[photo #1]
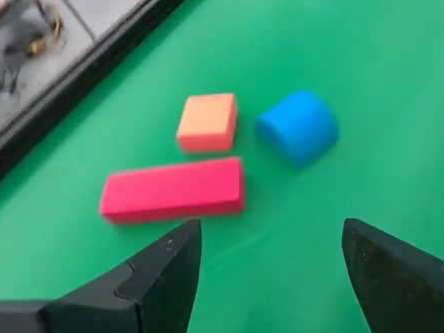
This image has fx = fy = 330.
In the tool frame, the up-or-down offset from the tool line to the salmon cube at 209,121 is 2.5 centimetres up.
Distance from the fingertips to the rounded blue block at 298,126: 7.4 centimetres.
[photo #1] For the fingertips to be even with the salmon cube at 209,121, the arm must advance 8.9 centimetres.
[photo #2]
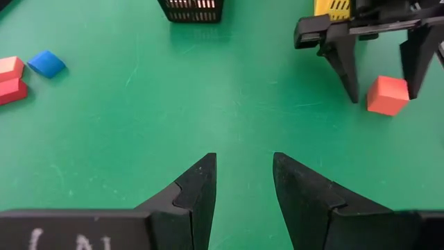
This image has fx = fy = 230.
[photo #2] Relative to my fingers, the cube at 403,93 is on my right.
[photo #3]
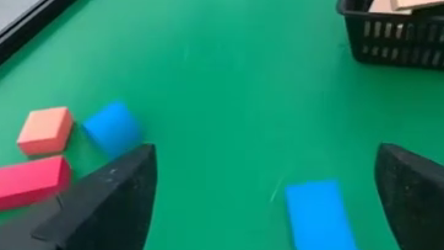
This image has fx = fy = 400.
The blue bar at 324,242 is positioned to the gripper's right.
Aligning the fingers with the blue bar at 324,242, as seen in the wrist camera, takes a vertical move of 7.7 centimetres down.
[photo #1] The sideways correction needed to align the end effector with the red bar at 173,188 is 4.5 centimetres to the left.
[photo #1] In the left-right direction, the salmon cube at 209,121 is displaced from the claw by 2.9 centimetres to the left.
